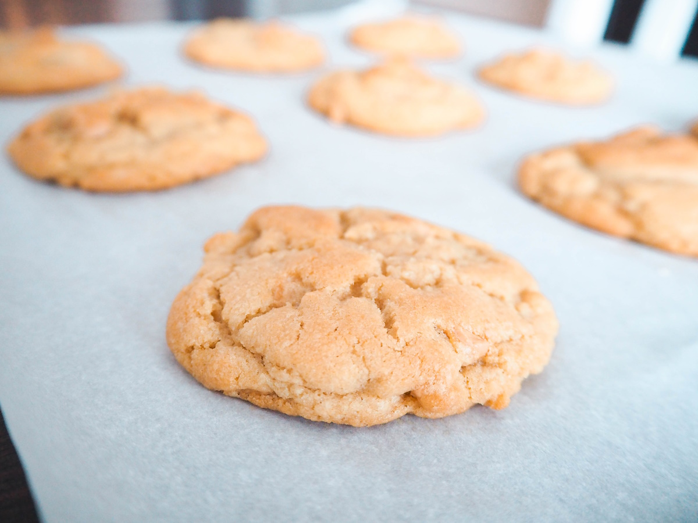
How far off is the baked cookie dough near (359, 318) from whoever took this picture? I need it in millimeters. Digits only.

149

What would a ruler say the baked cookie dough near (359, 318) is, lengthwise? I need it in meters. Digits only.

0.08

